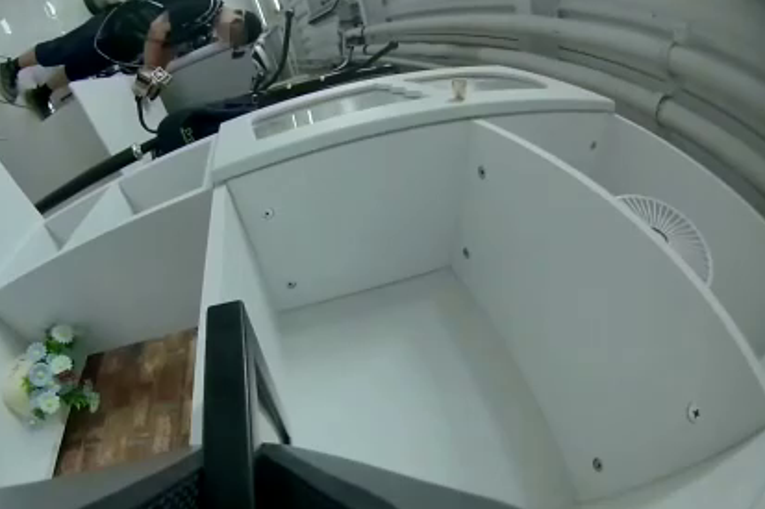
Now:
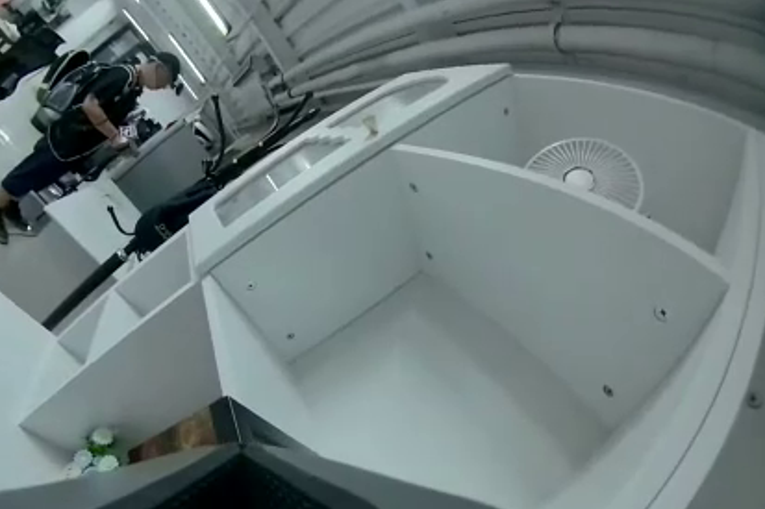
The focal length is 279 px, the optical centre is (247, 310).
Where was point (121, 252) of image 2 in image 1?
[136, 148]
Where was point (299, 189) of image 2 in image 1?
[357, 123]
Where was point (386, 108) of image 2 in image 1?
[474, 85]
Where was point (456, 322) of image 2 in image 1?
[467, 331]
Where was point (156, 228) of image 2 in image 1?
[181, 131]
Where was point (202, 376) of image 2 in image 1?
[186, 299]
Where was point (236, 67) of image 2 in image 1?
[317, 5]
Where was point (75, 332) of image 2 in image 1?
[63, 217]
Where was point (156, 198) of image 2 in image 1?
[191, 102]
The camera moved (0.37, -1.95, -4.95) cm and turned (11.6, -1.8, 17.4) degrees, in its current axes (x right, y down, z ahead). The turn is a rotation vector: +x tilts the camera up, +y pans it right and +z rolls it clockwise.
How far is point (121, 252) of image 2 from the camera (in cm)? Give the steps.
Match in image 1: (136, 148)
Lens distortion: too large to triangulate
Estimated depth: about 87.3 cm
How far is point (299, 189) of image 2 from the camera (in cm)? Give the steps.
Match in image 1: (357, 123)
Lens distortion: too large to triangulate
Estimated depth: about 35.4 cm
